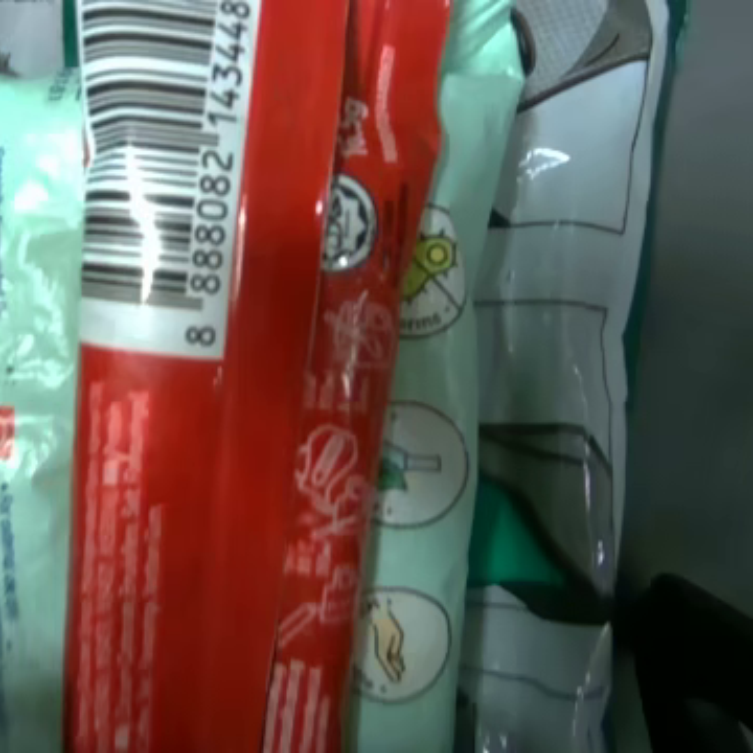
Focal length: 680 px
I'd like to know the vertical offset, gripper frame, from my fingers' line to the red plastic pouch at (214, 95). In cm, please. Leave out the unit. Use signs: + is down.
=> -6.9
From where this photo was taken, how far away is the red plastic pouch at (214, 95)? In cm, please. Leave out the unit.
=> 5.5
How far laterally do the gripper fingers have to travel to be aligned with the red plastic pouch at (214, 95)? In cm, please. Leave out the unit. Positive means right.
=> -0.5
